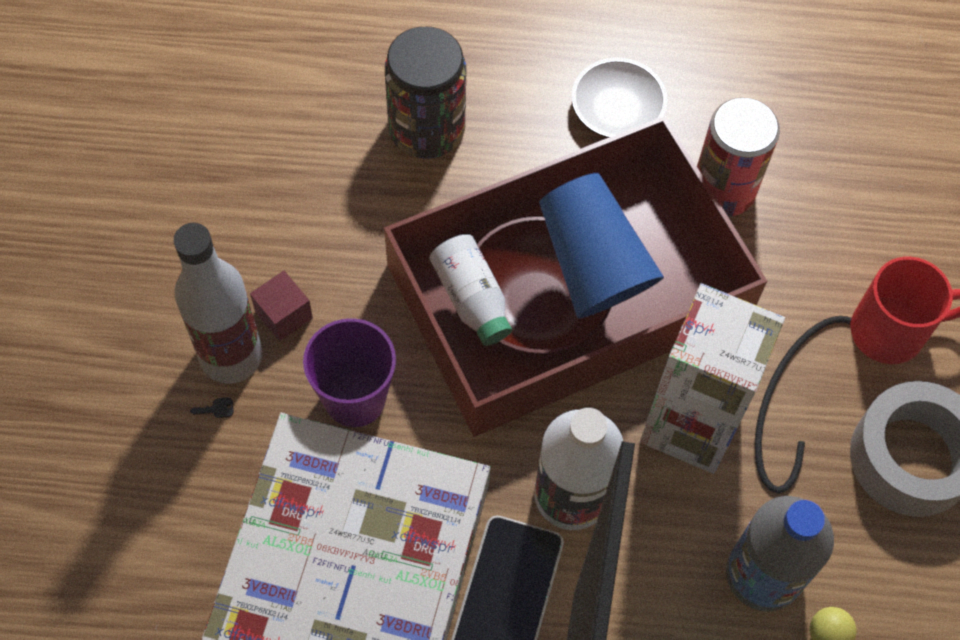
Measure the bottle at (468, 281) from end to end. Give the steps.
Actual size ≈ 10.3 cm
Edge pixels: (447, 241), (499, 340)
Size in the image = sqrt((499 - 447)^2 + (340 - 241)^2) = 112 px
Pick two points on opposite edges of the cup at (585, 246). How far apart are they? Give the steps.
Actual size ≈ 7.3 cm
Edge pixels: (558, 259), (631, 225)
Size in the image = sqrt((631 - 558)^2 + (259 - 225)^2) = 81 px
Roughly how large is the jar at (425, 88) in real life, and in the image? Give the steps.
Actual size ≈ 13.6 cm
Edge pixels: (425, 26), (425, 157)
Size in the image = 157 - 26 = 131 px
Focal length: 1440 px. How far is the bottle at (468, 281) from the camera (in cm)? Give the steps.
Distance = focal length * actual size / size in the image = 1440 * 10.3 / 112 = 132.4 cm
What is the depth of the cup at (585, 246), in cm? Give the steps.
Distance = focal length * actual size / size in the image = 1440 * 7.3 / 81 = 129.8 cm
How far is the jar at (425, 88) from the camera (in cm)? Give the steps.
Distance = focal length * actual size / size in the image = 1440 * 13.6 / 131 = 149.5 cm
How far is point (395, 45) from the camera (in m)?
1.38
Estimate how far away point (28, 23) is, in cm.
153.0
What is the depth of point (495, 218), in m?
1.43
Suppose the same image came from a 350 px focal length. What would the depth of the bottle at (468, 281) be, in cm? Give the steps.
Distance = focal length * actual size / size in the image = 350 * 10.3 / 112 = 32.2 cm
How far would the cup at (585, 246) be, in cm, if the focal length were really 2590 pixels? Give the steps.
Distance = focal length * actual size / size in the image = 2590 * 7.3 / 81 = 233.4 cm
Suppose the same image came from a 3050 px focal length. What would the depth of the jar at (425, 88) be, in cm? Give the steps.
Distance = focal length * actual size / size in the image = 3050 * 13.6 / 131 = 316.6 cm
